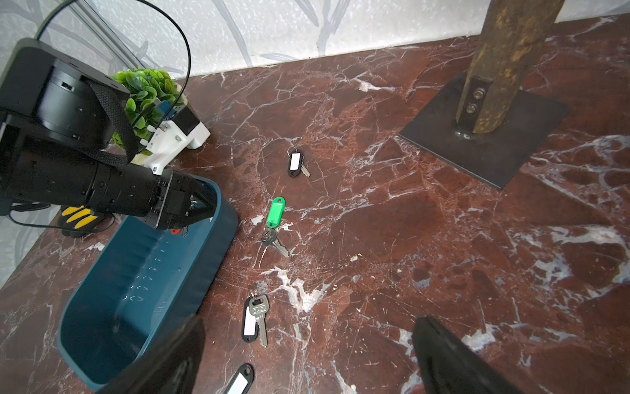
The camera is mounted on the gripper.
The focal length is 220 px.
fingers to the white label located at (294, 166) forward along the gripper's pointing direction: 0.28 meters
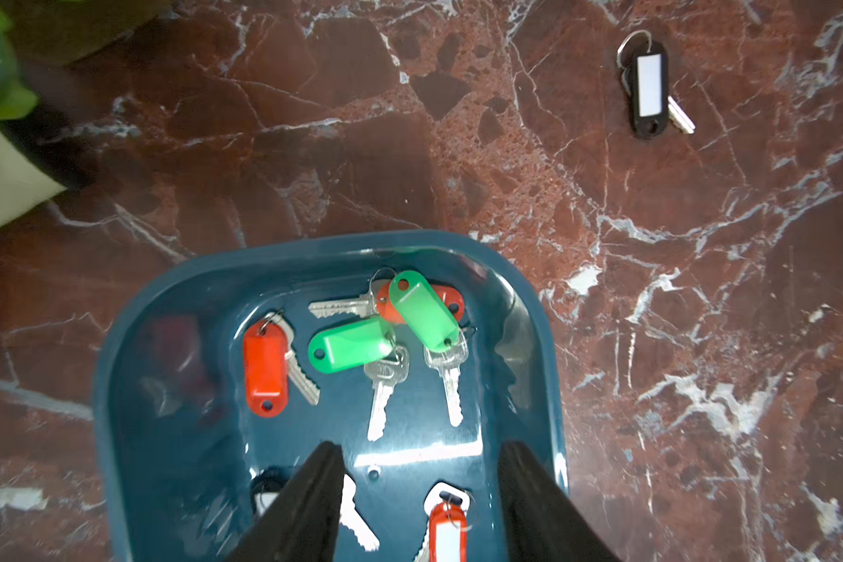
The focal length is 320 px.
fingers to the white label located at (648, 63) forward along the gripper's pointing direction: 0.15 meters
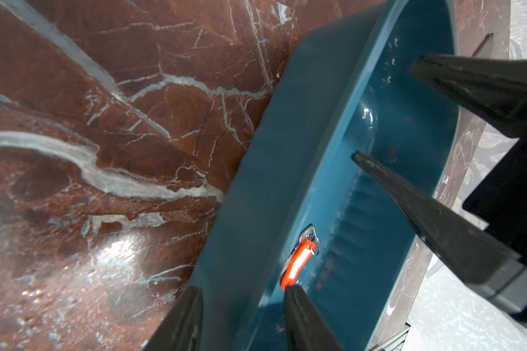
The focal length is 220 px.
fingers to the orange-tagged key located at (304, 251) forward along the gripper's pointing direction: 0.08 meters
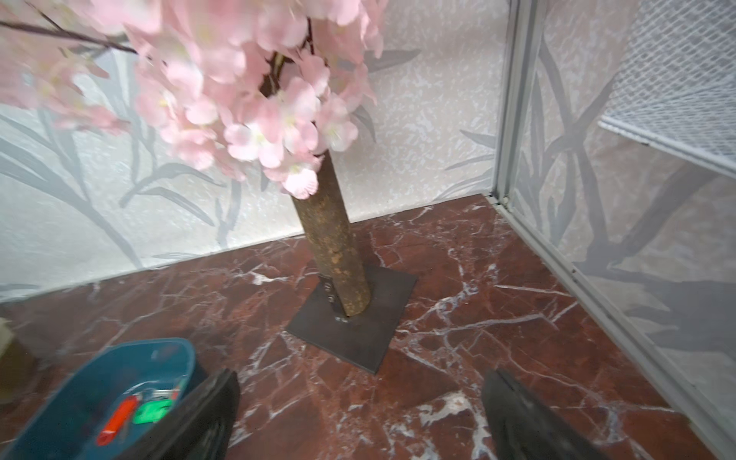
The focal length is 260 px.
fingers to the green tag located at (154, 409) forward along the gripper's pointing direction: 0.13 meters
